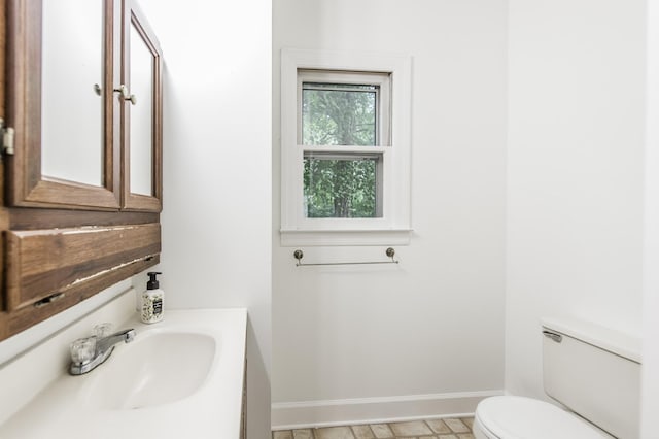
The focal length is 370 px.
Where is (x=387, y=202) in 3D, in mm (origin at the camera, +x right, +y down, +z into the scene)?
(337, -98, 2115)

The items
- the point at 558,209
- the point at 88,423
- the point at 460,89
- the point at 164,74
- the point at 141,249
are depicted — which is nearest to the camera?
the point at 88,423

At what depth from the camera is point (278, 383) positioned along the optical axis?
6.54ft

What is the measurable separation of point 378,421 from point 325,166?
4.85 ft

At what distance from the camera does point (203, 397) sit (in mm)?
743

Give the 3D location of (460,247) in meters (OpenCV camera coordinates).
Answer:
(0.77, 0.17, 2.15)

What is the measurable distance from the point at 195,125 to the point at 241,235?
454 millimetres

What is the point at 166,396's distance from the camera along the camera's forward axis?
3.43 feet

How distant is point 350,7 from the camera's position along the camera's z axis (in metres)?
2.01

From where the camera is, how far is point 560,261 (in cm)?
177

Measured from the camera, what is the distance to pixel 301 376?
201 centimetres

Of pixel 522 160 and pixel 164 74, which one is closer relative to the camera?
pixel 164 74

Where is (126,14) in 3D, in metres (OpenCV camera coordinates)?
(-0.52, -0.52, 0.93)

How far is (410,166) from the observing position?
6.82 ft

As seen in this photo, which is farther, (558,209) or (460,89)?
(460,89)

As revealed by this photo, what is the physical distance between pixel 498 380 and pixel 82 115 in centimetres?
239

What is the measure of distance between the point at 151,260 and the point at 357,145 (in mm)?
1283

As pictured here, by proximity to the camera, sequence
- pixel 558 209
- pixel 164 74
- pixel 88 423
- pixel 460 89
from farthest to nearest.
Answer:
pixel 460 89 > pixel 558 209 > pixel 164 74 > pixel 88 423

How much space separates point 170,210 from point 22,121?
35.4 inches

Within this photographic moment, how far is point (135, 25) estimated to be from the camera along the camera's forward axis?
1.01m

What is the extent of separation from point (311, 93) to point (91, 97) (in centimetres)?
144

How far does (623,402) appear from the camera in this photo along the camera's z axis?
1298mm

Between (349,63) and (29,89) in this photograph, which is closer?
(29,89)
